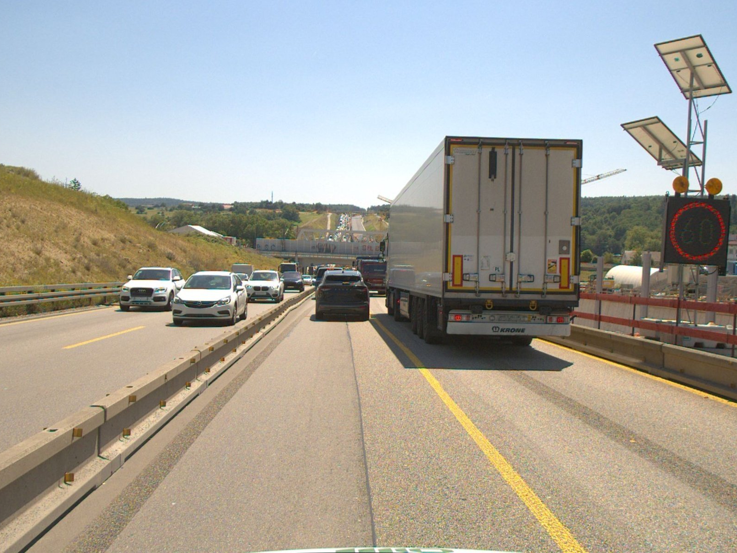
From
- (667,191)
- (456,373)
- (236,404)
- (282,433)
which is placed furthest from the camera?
(667,191)

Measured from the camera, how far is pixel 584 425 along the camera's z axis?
7758 millimetres

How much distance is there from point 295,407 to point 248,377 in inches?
102

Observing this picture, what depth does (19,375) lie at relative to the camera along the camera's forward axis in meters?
10.7

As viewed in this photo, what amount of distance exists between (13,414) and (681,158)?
14567 mm

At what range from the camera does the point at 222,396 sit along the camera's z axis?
9248mm

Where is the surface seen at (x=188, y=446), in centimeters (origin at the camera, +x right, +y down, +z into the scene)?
(-161, 145, 663)

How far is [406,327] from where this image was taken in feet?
70.2

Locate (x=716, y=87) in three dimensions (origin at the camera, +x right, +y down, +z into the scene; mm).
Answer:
(7804, -4038, 16830)

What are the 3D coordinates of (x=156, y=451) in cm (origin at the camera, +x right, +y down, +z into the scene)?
(-179, 140, 625)

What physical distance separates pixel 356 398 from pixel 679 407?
12.8 feet

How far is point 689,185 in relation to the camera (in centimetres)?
1617

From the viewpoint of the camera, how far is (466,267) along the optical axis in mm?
13583

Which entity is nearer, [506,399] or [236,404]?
[236,404]

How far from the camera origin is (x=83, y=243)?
5111 cm

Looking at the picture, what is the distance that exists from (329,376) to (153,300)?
18.8 metres

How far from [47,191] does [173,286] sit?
122 feet

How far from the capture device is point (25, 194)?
52383mm

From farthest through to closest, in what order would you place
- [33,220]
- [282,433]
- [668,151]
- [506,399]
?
[33,220]
[668,151]
[506,399]
[282,433]

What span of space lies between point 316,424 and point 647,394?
4.92 m

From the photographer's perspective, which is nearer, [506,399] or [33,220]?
[506,399]

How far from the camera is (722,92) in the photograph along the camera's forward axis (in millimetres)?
16833

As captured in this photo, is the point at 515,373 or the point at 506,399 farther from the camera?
the point at 515,373
